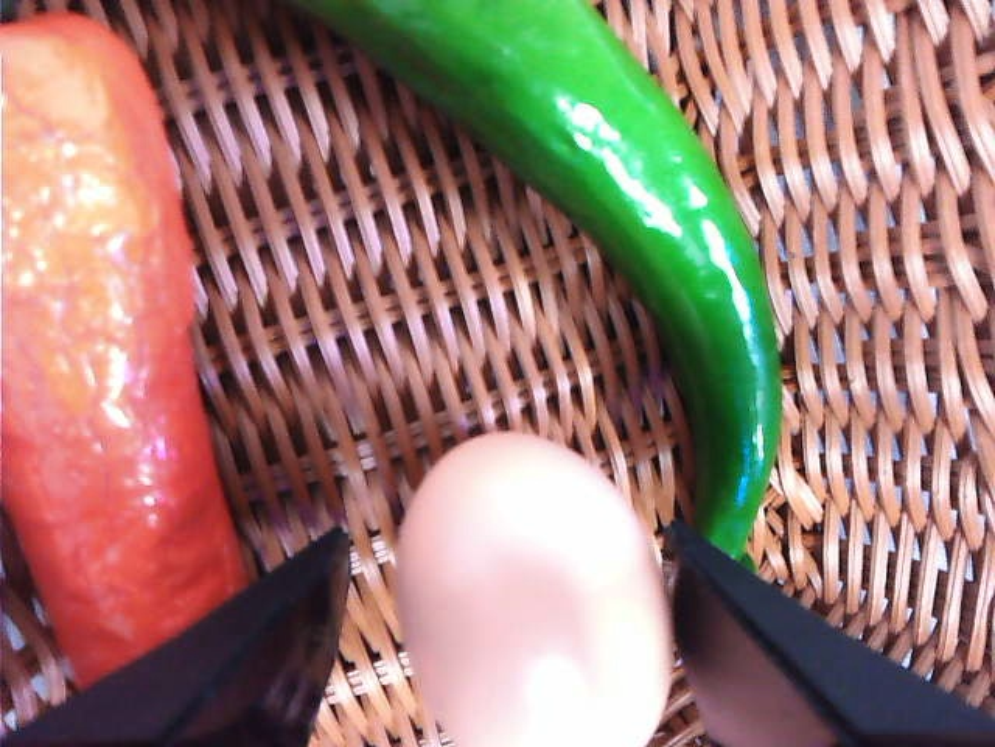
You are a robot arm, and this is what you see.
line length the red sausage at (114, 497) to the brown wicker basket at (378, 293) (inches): 2.2
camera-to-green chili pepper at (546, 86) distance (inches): 4.1
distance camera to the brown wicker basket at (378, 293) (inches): 5.2
